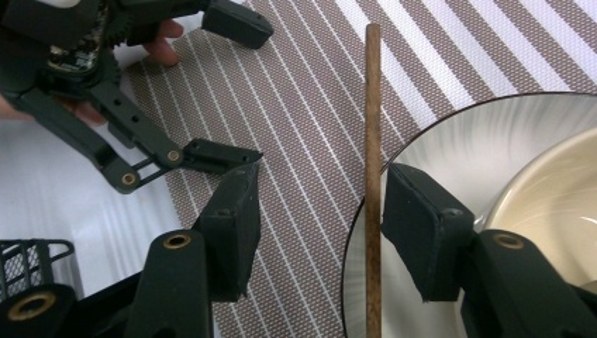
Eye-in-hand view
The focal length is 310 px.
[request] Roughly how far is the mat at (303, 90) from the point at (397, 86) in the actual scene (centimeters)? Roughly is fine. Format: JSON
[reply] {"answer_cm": 6}
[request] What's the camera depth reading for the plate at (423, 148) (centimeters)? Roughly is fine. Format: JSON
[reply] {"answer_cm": 15}
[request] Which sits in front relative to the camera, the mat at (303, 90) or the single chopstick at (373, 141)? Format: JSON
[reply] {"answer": "single chopstick"}
